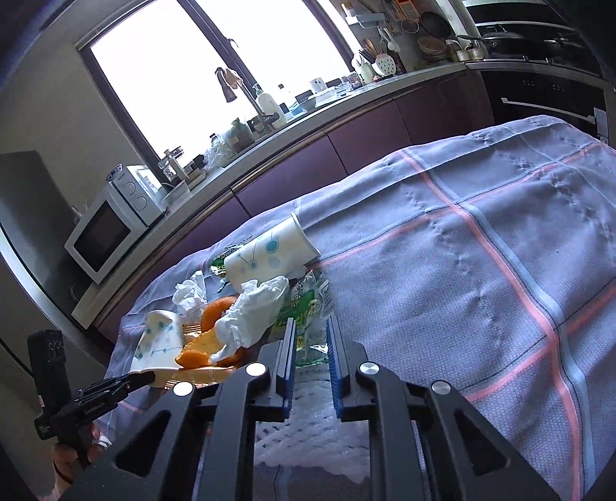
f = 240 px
How far does the surface at 390,216 lie from the point of view of this shot, in cm? Number only.
Answer: 21.6
How far does the surface at 188,377 lie from the point of view of this shot, in cm? Number only.
Answer: 16.1
How far does the surface at 407,224 lie from the point of view of this shot, in cm? Number only.
Answer: 19.6
How far does the surface at 446,385 lie from the point of view of this shot, in cm? Number only.
Answer: 6.3
